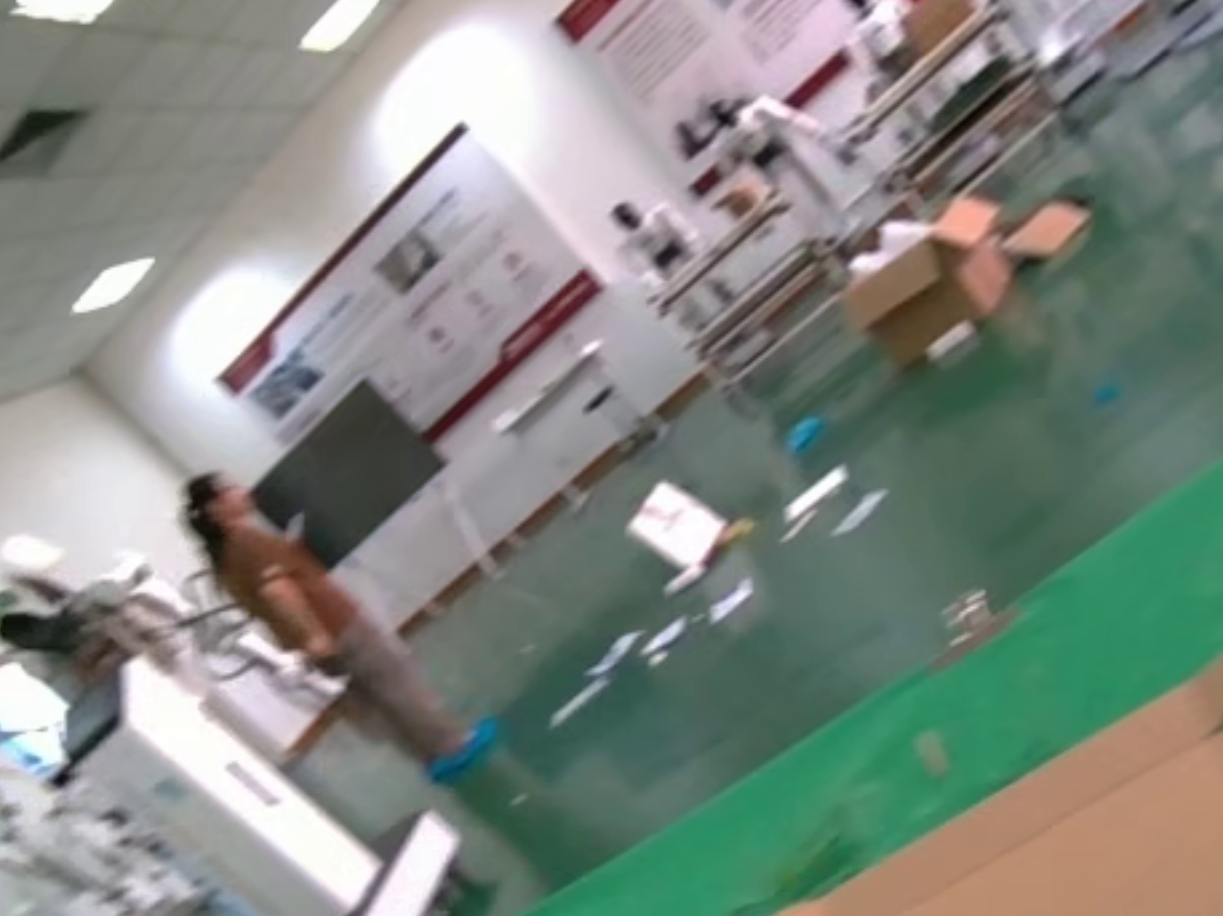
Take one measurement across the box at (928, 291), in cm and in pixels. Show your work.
Real span ≈ 62.6 cm
Opposite edges: (872, 336), (995, 238)
Span in pixels = √((995 − 872)² + (336 − 238)²) = 157 px
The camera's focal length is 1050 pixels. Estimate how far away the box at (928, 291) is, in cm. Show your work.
Depth = focal length × real span ÷ span in pixels = 1050 × 62.6 ÷ 157 = 418.7 cm
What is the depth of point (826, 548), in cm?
360.9
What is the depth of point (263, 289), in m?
7.285
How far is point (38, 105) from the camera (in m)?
5.200
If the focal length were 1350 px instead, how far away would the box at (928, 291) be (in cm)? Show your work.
Depth = focal length × real span ÷ span in pixels = 1350 × 62.6 ÷ 157 = 538.3 cm
